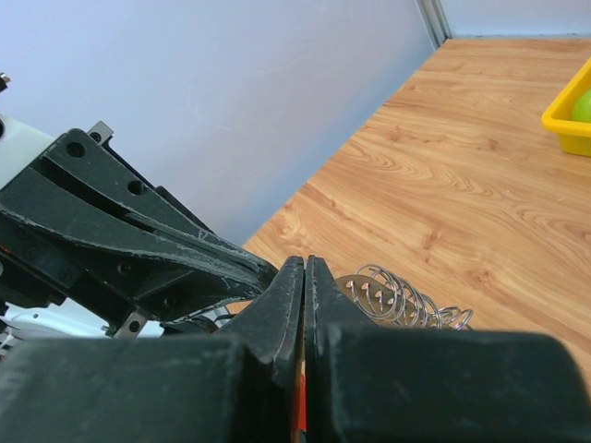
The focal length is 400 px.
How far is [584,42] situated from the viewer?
601mm

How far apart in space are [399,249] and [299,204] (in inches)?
10.03

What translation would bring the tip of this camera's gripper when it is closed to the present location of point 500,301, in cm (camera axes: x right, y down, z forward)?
(22.8, 7.1, 28.1)

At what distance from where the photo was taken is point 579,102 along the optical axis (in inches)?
17.97

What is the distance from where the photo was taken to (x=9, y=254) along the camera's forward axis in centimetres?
17.6

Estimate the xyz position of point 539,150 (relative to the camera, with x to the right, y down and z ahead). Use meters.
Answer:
(0.330, -0.095, 0.523)

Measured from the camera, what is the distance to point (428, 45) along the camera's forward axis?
869mm

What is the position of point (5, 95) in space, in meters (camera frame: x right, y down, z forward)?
(-0.413, -0.179, 0.566)

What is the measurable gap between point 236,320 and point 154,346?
5.5 centimetres

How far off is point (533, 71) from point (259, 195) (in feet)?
1.731

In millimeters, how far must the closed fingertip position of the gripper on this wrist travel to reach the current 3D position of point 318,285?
40

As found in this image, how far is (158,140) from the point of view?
683 mm

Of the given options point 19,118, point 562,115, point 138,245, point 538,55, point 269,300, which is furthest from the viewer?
point 538,55

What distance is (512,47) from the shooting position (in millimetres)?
692

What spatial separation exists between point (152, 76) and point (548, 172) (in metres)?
0.601

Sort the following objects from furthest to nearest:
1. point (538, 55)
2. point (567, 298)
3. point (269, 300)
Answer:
point (538, 55), point (567, 298), point (269, 300)

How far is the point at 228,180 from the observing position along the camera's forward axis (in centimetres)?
76.5

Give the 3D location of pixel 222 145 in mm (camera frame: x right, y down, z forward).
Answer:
(-135, -141, 737)

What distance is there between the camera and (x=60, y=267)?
0.186 metres

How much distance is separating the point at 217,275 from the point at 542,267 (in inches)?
15.73

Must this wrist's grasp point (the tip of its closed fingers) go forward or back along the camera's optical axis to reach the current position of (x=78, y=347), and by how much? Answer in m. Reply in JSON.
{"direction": "back", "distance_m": 0.115}

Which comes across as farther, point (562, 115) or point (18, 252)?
point (562, 115)

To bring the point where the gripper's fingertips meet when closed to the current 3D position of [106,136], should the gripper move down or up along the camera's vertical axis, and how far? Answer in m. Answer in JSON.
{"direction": "up", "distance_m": 0.062}

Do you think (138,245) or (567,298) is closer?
(138,245)

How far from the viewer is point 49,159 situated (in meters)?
0.176

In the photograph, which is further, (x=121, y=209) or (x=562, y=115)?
(x=562, y=115)
